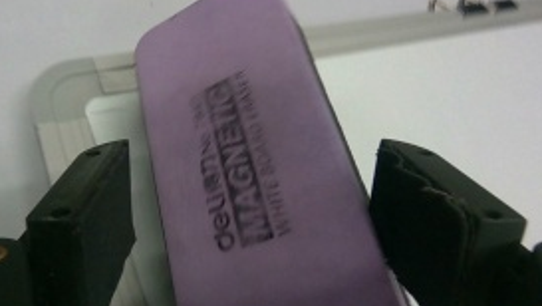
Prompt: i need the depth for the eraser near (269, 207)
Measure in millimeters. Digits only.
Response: 94

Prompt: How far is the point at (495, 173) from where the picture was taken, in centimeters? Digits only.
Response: 19.3

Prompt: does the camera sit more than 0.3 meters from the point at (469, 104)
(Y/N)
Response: N

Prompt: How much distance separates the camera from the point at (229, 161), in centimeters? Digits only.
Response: 9.9

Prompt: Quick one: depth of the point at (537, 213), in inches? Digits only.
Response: 7.4

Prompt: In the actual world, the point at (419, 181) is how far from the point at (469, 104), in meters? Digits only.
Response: 0.145

